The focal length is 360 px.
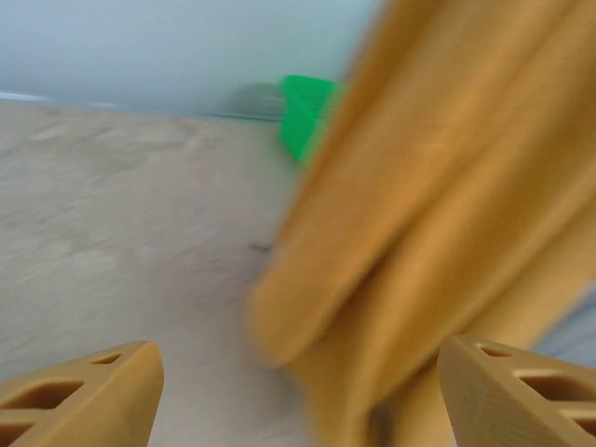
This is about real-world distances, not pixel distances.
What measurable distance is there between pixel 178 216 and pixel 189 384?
0.646 ft

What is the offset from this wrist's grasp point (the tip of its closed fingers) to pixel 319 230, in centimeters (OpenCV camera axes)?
(1.2, -3.0, 8.5)

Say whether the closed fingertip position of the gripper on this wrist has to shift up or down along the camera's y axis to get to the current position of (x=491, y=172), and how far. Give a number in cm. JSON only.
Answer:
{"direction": "up", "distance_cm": 5.5}

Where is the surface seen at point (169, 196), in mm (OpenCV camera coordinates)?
(-155, -30, 447)

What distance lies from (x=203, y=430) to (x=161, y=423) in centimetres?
3.4

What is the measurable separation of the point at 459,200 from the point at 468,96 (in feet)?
0.15

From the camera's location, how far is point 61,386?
72mm

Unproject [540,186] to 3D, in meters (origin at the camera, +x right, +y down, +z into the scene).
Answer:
(0.102, -0.014, 0.149)

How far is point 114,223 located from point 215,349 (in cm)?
17.3

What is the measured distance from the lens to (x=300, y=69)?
0.74 metres

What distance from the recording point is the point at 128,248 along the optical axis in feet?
1.23

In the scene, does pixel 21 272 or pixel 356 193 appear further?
pixel 21 272

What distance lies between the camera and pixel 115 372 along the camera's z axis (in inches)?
2.90

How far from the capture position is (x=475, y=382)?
76 mm

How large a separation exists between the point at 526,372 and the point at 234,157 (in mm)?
528

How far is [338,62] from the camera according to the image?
78.1cm

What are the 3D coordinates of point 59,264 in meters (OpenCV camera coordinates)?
(-0.216, 0.039, 0.330)

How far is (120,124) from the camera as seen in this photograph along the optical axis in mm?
502

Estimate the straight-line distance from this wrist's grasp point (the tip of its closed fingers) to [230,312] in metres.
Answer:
0.29

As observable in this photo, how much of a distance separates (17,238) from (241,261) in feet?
0.72

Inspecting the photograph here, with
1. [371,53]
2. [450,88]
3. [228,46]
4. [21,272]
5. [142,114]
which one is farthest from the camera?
[228,46]

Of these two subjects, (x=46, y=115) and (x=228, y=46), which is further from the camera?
(x=228, y=46)

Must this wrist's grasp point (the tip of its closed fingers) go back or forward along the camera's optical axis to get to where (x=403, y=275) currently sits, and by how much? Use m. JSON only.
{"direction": "forward", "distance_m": 0.080}

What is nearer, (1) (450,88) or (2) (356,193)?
(1) (450,88)

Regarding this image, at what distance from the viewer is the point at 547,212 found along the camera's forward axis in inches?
5.79

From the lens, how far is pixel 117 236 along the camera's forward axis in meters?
0.38

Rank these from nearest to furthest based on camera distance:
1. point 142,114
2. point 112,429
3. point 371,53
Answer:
point 112,429 < point 371,53 < point 142,114
